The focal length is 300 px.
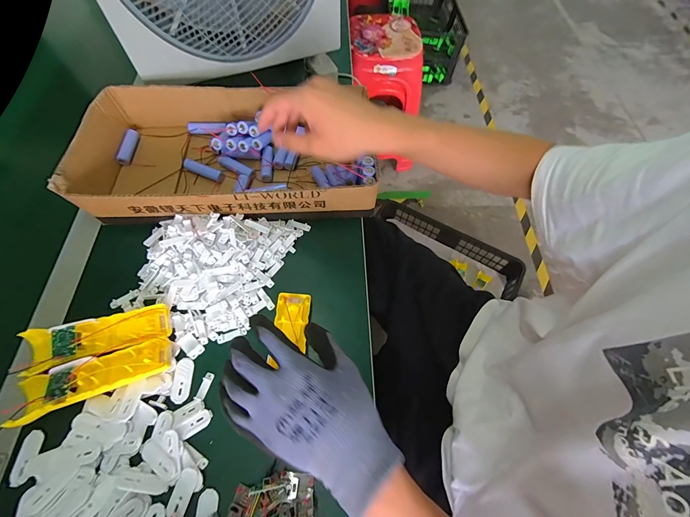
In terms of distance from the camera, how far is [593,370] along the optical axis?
0.285 meters

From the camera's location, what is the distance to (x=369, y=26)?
1.130 metres

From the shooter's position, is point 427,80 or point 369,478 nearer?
point 369,478

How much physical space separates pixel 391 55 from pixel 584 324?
1094 millimetres

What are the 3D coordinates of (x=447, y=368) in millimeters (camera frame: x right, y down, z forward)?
(160, 173, 475)

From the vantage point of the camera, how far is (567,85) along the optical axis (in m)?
1.749

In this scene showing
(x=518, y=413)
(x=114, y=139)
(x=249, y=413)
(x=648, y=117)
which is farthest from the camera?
(x=648, y=117)

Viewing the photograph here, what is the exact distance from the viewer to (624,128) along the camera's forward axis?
5.164 feet

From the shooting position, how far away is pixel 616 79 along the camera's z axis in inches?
68.55

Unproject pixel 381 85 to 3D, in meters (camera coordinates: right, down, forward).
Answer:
(0.132, -0.639, 1.124)

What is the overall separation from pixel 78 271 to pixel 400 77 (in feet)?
3.685

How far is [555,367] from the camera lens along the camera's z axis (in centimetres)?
31.7

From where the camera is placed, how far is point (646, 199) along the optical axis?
25.0cm

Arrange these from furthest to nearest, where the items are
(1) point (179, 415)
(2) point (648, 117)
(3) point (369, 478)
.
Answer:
(2) point (648, 117) → (1) point (179, 415) → (3) point (369, 478)

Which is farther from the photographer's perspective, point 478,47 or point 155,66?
point 478,47

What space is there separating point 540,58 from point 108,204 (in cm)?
241.5

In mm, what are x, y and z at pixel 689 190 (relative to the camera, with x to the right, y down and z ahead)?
(254, -50, 223)

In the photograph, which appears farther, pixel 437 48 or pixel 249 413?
pixel 437 48

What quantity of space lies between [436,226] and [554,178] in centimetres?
88.8

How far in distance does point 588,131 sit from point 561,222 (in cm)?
169.2

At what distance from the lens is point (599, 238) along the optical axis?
0.957 feet

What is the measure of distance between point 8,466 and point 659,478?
1.911ft

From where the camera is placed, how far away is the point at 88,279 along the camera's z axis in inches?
16.54
